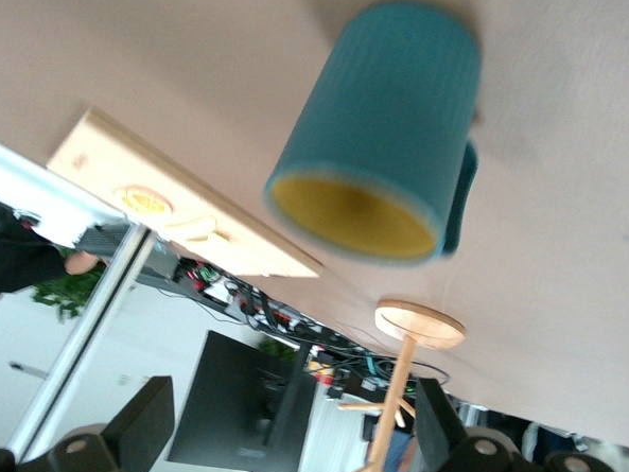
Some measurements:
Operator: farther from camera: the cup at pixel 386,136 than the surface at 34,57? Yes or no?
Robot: No.
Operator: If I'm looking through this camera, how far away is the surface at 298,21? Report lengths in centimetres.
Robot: I'd say 21.8 centimetres.
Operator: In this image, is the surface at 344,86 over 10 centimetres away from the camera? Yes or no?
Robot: Yes.
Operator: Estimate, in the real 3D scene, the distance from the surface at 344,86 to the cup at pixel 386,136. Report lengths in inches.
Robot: Roughly 1.3 inches in a straight line.
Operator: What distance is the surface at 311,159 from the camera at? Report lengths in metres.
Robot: 0.165 metres or so.
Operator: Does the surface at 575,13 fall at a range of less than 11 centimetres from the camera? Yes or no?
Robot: No.
